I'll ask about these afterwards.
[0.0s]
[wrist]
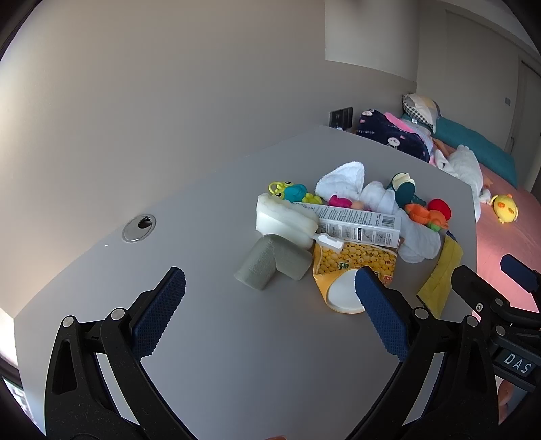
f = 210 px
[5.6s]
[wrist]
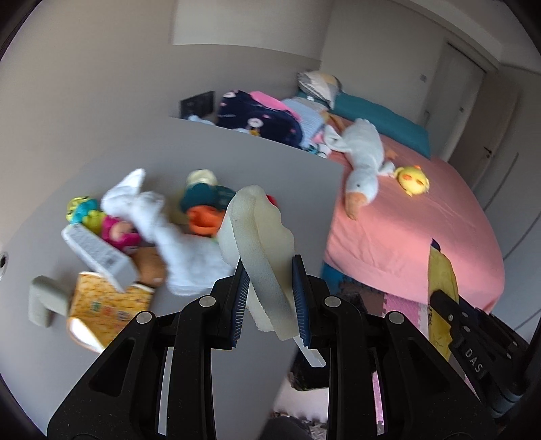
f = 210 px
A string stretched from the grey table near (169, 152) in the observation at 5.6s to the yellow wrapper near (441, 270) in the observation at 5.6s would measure 46.0 centimeters.
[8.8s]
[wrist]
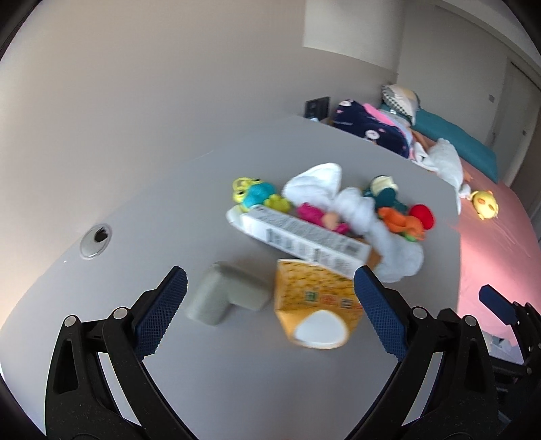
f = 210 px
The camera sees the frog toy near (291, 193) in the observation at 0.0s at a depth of 28.4 centimeters.
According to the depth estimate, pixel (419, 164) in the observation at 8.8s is 85.8 centimeters from the camera.
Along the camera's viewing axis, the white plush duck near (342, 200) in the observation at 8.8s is 23.8 centimeters out.
